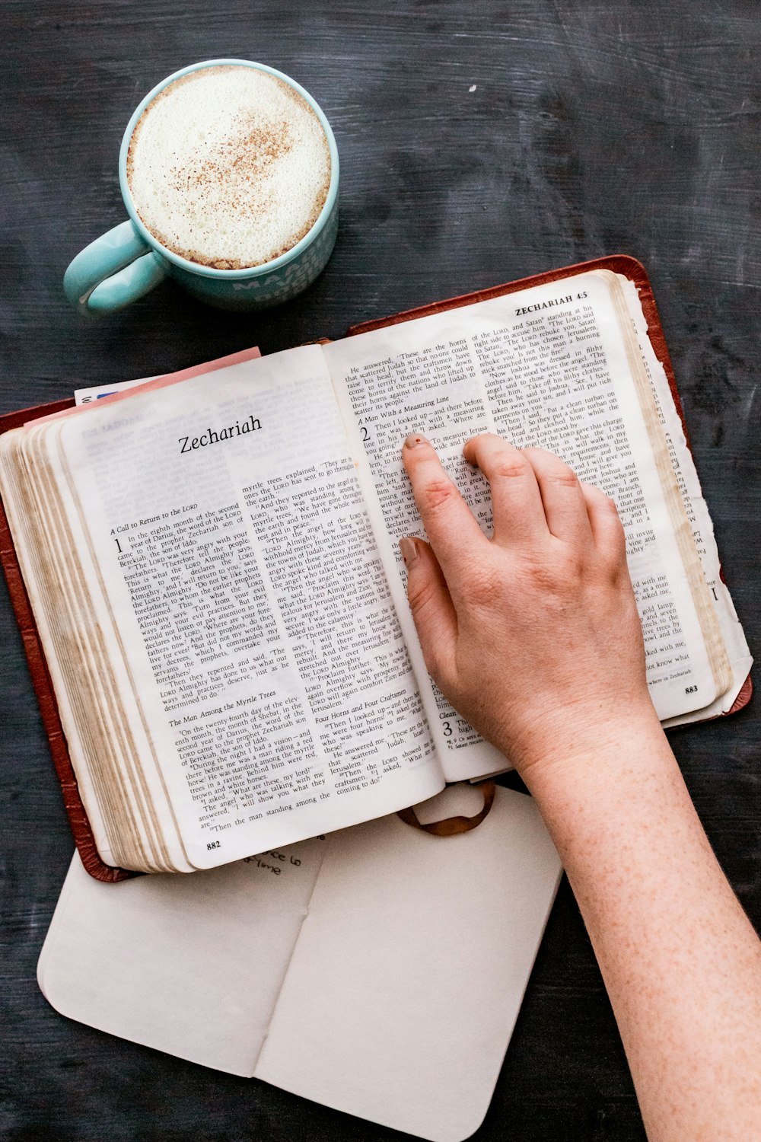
What's the distance from my viewpoint to the teal ceramic mug at pixel <153, 260>?
Answer: Approximately 43.8cm
How much distance separates the camera from the spot at pixel <669, 609>?
Answer: Approximately 49.9cm
I want to know how far the spot at pixel <505, 162> is from the camera.
Answer: Approximately 50.6cm
